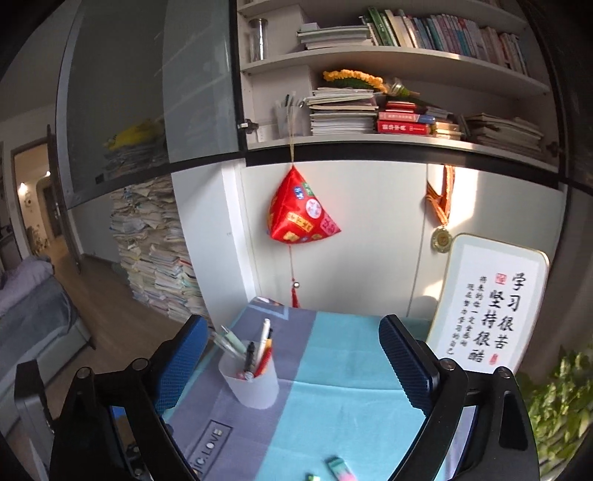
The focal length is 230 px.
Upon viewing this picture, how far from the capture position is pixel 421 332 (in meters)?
0.389

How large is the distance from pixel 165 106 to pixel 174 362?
52.0 centimetres

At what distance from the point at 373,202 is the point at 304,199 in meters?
0.179

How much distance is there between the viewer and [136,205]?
3.161ft

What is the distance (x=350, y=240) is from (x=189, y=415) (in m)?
0.562

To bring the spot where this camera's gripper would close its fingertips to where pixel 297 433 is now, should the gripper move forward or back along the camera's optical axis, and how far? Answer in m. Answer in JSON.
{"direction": "forward", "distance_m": 0.121}

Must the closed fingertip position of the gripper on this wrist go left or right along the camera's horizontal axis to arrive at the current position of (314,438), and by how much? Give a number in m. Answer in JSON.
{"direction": "right", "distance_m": 0.026}

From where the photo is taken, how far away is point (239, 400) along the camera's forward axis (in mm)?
299

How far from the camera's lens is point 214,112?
0.501 meters

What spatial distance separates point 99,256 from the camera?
220.0cm

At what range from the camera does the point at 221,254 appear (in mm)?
728

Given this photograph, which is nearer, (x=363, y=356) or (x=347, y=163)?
(x=363, y=356)

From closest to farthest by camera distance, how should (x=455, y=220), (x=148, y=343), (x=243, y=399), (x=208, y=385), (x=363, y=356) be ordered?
(x=243, y=399) < (x=208, y=385) < (x=363, y=356) < (x=455, y=220) < (x=148, y=343)

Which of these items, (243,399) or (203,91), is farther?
(203,91)

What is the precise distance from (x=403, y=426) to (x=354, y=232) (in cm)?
48.4

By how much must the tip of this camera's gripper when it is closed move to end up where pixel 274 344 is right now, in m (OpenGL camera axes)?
(-0.040, -0.141, -0.288)

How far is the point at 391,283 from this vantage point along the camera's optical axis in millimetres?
633

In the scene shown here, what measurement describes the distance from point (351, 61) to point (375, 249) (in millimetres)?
571

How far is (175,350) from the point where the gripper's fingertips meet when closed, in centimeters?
7.2

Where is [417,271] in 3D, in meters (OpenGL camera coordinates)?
(0.354, -0.053, -0.588)

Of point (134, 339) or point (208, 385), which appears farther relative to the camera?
point (134, 339)

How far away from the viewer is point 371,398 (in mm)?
288

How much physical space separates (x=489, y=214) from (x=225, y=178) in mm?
746

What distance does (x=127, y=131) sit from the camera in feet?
0.980

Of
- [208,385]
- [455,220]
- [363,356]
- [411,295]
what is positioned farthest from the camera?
[411,295]

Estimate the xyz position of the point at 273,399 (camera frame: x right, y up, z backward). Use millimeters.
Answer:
(-32, -226, -298)

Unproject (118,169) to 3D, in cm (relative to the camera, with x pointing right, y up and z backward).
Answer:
(-31.7, 15.1, -30.0)
